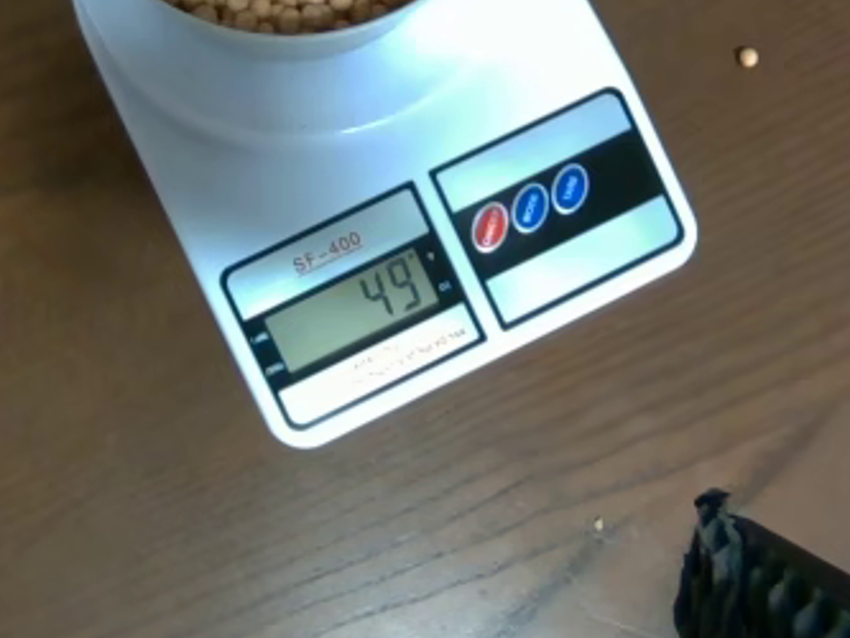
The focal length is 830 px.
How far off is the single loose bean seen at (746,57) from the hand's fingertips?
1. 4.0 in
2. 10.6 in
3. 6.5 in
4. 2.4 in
2
